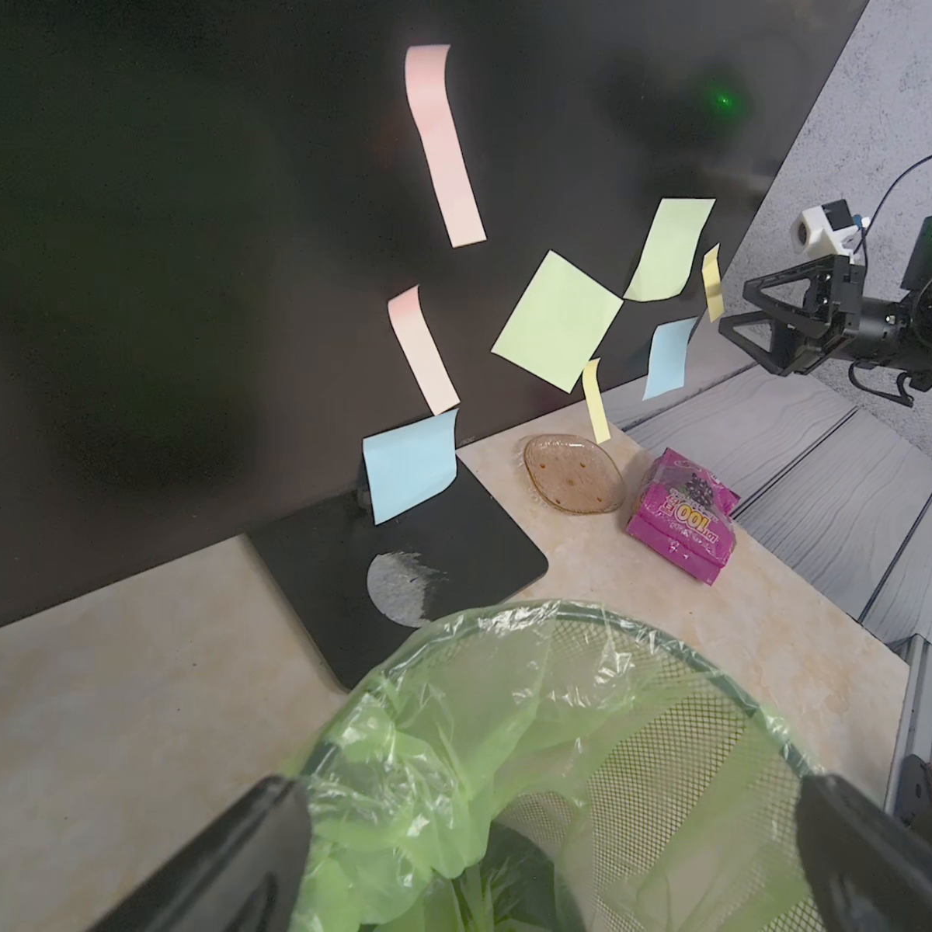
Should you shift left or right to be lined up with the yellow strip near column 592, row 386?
Right

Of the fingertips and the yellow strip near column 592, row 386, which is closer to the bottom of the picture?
The fingertips

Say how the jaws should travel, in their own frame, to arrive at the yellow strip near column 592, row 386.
Right: 6.0 centimeters / down: 5.5 centimeters / forward: 39.1 centimeters

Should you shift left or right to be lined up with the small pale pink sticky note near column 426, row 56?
Left

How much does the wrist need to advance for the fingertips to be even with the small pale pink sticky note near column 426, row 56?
18.8 centimeters

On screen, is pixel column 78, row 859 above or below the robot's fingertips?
Below

